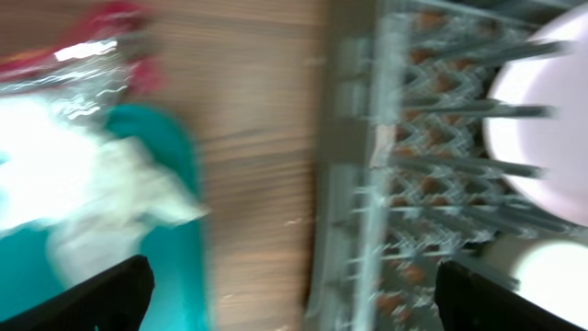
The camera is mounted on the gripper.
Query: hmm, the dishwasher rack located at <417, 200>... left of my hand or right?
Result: From what I can see, right.
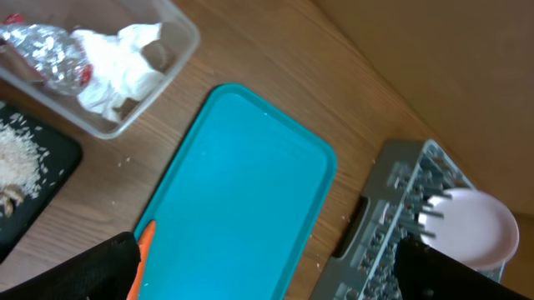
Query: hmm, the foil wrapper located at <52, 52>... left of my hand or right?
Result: From what I can see, left.
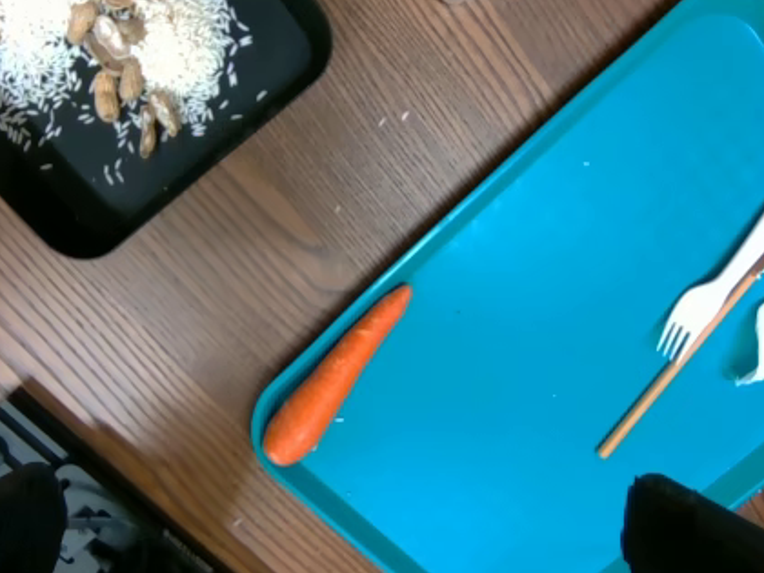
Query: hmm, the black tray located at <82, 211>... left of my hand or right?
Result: From what I can see, left.
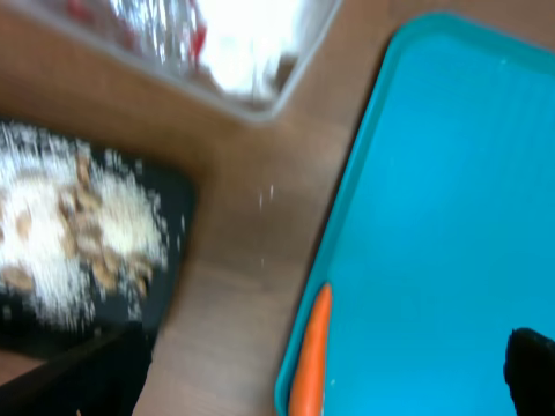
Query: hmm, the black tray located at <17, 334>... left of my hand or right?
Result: From what I can see, left.
